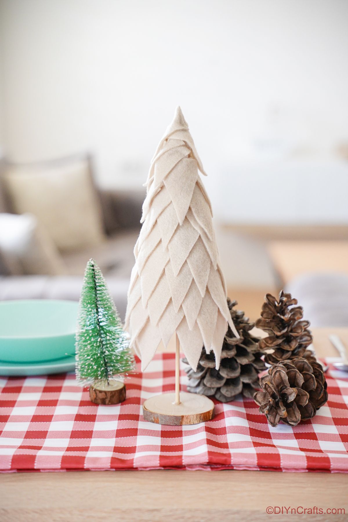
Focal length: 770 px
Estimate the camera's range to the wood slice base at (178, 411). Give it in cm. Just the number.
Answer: 85.9
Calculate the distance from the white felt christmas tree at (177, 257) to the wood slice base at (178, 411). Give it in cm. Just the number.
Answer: 17.8
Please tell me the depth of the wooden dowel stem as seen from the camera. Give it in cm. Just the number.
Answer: 85.9
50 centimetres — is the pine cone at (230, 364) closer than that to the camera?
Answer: no
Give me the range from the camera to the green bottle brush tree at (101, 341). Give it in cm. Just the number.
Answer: 89.8
